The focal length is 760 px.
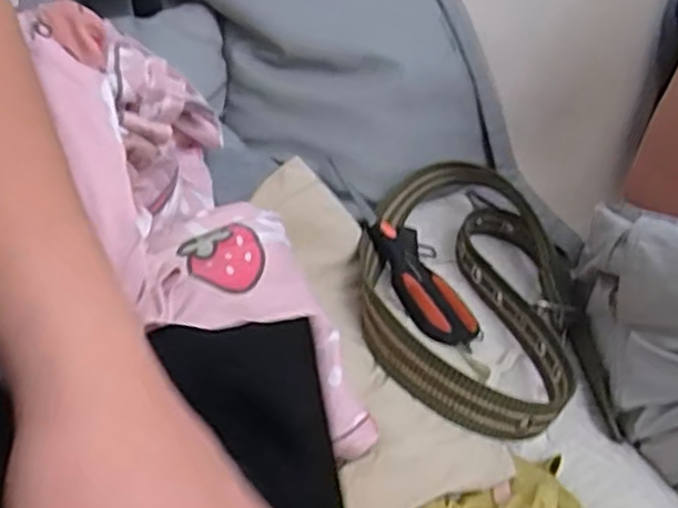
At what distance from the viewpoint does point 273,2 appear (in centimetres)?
73.8

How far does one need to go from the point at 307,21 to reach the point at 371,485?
465 millimetres

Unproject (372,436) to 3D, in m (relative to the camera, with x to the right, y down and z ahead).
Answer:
(0.020, 0.110, 0.461)

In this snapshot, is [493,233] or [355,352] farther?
[493,233]

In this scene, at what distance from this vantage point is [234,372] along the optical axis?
15.68 inches

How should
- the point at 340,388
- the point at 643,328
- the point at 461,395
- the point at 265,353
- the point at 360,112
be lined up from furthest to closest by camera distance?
the point at 360,112 → the point at 643,328 → the point at 461,395 → the point at 340,388 → the point at 265,353

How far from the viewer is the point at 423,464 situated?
0.478m

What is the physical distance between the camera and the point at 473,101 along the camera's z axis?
77.6 cm

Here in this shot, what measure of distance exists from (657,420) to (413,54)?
0.400 metres

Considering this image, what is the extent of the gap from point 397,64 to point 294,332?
40.5 cm

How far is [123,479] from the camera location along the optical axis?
229 mm

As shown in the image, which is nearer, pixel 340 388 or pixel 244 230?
pixel 340 388

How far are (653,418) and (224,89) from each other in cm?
48.0

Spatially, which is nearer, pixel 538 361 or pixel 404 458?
pixel 404 458

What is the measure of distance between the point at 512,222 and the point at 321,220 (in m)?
0.204

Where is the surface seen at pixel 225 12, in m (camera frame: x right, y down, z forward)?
(-0.110, -0.234, 0.738)

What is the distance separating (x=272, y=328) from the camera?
0.418m

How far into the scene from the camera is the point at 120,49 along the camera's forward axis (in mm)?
541

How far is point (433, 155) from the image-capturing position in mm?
761

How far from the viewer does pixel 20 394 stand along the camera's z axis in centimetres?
23.0

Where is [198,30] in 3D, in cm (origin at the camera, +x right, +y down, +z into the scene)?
(-13.7, -21.7, 73.8)

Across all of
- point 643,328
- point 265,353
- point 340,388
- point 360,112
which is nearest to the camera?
point 265,353

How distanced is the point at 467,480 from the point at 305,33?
0.452m
